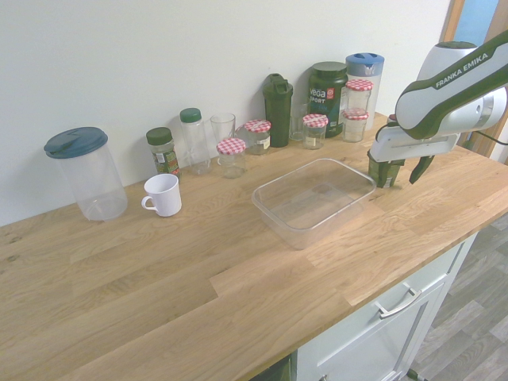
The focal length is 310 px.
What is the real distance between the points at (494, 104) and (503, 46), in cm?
15.9
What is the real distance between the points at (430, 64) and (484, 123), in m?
0.146
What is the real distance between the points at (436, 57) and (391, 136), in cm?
16.8
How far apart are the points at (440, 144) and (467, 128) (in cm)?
18.6
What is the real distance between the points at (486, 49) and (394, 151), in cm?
31.2
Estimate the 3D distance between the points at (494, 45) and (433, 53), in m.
0.196
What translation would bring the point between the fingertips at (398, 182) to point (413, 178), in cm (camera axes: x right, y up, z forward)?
3.9, 1.2, -0.5
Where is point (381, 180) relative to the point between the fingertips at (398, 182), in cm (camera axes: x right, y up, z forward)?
-5.0, 0.6, -1.6
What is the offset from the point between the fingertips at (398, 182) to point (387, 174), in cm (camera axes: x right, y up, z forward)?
-4.7, 2.0, -4.6
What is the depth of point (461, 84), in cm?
44.0
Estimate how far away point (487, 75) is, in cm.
40.5
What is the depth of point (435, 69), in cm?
57.3
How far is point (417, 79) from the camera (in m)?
0.620
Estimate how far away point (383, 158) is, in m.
0.709
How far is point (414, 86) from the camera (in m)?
0.521
